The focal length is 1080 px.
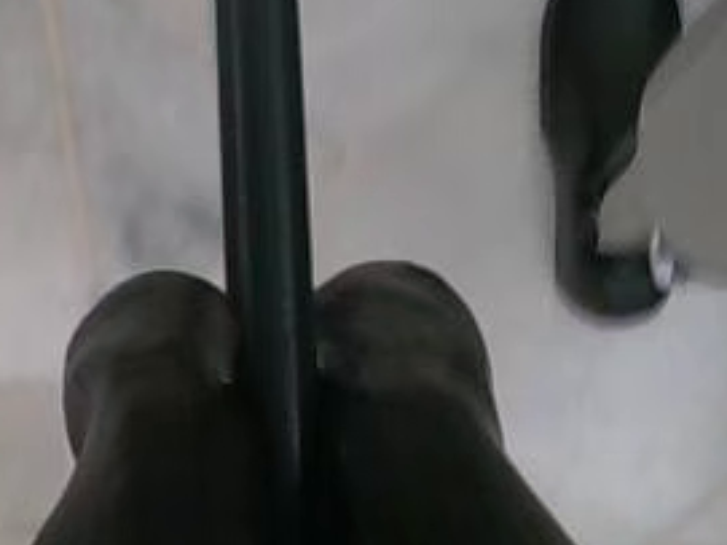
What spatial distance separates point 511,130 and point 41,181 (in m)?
0.261

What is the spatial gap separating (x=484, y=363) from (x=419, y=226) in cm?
51.4

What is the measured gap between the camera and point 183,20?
58.1cm

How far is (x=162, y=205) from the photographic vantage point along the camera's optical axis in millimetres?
600

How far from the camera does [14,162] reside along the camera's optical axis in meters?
0.598

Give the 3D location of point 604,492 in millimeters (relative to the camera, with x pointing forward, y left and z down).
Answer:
(635, -133, 124)

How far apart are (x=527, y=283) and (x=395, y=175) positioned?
93 mm

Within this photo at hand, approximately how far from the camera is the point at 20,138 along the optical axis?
59.5 centimetres

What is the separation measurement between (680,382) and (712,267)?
305mm

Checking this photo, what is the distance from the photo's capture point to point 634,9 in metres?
0.555

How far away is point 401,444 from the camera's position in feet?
0.236

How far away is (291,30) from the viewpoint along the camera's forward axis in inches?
3.29

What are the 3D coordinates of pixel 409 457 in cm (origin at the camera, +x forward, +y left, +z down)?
(7.1, -0.3, 1.2)

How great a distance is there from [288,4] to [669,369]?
56.9cm

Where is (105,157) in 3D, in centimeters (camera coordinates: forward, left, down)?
(59.6, 14.5, -6.5)

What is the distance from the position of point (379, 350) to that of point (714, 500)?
1.961 ft

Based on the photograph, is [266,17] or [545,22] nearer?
[266,17]

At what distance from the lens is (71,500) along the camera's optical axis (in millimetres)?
70

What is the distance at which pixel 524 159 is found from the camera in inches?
23.53
